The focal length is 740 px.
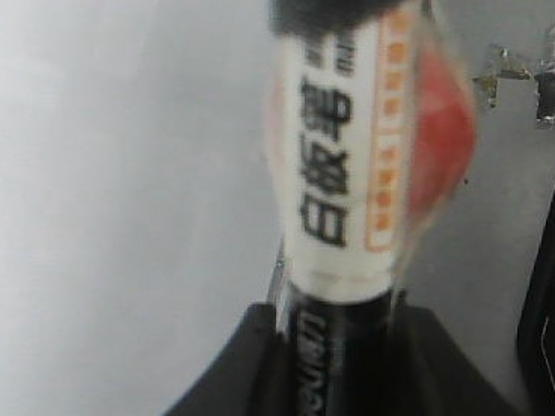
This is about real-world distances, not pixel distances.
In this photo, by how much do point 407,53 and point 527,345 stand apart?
3.127 feet

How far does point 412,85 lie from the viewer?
78 mm

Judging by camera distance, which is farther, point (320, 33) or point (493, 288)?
point (493, 288)

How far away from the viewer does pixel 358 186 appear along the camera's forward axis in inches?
3.26

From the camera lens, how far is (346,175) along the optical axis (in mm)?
82

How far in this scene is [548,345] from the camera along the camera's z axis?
2.912 feet

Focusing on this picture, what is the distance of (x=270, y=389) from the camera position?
0.306ft

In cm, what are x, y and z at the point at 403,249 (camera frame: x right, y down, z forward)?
(1.6, 0.5, 9.5)

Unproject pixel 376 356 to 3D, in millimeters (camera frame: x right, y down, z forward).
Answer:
(14, 20, 101)

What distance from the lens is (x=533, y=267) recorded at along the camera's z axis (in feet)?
3.252

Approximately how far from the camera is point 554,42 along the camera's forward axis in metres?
0.997

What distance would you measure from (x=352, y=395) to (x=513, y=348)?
0.956 meters

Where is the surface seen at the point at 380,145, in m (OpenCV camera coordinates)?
(0.011, -0.007, 0.080)

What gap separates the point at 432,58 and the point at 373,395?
0.049 metres

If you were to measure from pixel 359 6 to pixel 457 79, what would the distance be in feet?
0.069

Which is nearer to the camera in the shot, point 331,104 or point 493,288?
point 331,104

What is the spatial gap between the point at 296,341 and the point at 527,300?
37.48 inches

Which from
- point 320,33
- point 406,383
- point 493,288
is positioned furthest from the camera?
point 493,288

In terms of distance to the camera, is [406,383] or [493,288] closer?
[406,383]

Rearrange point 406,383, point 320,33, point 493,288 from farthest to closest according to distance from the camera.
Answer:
point 493,288 → point 406,383 → point 320,33

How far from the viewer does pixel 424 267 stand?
40.09 inches

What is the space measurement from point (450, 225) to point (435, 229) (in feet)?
0.072

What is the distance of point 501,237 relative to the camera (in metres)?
0.999
